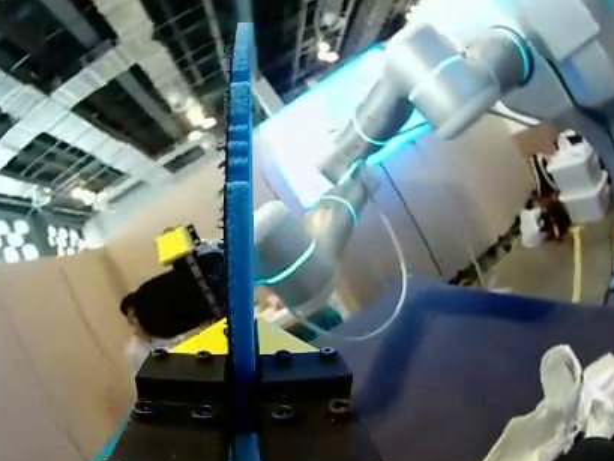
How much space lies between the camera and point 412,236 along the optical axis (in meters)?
2.33

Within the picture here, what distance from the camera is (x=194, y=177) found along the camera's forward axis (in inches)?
95.55

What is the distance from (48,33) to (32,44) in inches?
11.56

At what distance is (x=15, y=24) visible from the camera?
2110 mm

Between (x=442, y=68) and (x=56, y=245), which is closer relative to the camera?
(x=442, y=68)

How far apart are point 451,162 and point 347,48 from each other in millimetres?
5933

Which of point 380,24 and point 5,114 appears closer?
point 5,114

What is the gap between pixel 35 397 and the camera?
1211 mm

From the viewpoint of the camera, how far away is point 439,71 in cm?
40.2

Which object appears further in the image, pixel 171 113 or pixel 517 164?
pixel 171 113

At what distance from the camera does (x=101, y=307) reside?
234.0 cm

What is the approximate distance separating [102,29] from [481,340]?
524.4 centimetres

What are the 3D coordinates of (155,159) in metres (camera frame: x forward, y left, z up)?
(6.391, 3.364, 1.560)

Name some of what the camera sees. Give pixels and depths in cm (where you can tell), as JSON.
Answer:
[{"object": "insole", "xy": [243, 253], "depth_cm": 8.1}, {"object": "shoe", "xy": [533, 433]}]

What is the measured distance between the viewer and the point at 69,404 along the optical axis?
1.46 m

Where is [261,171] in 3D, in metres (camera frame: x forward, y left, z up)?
(2.426, 0.347, 0.455)

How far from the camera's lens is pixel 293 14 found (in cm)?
535.7

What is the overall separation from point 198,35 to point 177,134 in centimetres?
246.6
